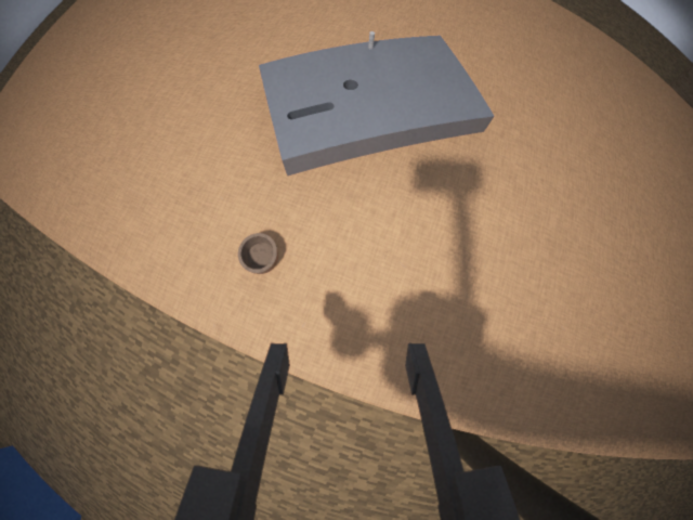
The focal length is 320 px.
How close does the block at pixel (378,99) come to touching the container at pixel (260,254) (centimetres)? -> 5.9cm
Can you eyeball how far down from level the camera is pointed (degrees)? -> 78 deg
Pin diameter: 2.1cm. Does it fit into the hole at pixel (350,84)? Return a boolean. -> false
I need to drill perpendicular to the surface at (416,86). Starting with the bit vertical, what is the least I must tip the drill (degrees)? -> 0 deg
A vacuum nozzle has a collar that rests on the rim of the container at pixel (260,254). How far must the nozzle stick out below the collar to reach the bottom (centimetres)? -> 1.4cm
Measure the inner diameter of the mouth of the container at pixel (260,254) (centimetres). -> 2.6cm
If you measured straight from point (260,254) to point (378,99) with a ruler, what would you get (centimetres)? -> 16.8cm
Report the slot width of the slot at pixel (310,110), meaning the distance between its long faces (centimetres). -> 0.9cm
